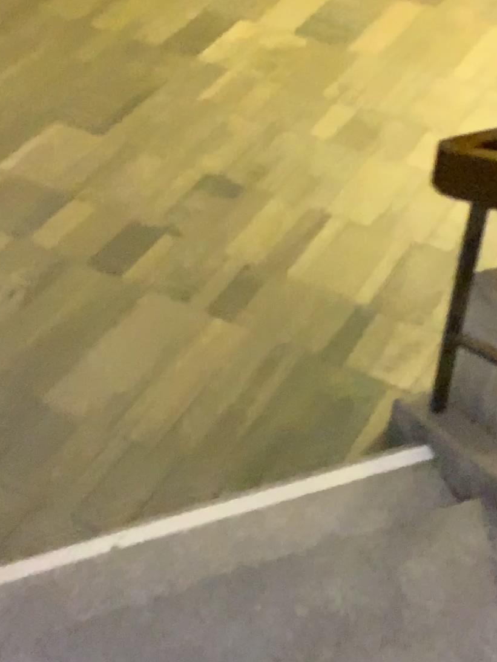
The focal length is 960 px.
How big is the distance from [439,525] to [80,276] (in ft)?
5.32

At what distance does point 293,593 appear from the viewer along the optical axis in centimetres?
213

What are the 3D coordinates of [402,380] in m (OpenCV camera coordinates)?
(0.49, 0.16, 3.05)

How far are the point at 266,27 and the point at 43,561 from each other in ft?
10.6

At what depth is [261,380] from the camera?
119 inches

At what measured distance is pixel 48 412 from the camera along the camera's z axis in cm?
292

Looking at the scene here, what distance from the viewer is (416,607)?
2.06 meters

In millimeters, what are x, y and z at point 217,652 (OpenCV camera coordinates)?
(-67, 677, 2008)

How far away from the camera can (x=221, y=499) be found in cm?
265

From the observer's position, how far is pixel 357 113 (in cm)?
422

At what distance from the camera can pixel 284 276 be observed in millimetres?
3406

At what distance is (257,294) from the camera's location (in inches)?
131

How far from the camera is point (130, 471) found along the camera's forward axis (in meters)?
2.75

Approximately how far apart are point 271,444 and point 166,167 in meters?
1.51

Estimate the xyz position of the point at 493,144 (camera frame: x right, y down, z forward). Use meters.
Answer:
(0.57, -0.43, 2.25)
